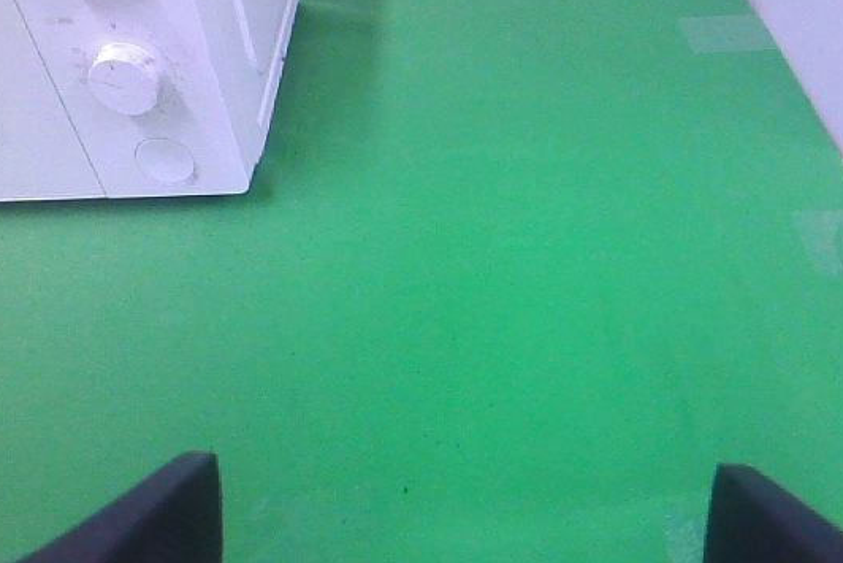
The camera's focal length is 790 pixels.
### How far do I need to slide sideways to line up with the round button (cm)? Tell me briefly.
From here, 18.2 centimeters to the left.

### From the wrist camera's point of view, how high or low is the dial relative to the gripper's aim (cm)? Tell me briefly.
It's 3.4 centimeters up.

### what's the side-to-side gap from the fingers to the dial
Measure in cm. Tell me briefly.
17.9 centimeters to the left or so.

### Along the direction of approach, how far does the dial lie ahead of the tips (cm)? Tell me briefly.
Close to 35.2 centimeters.

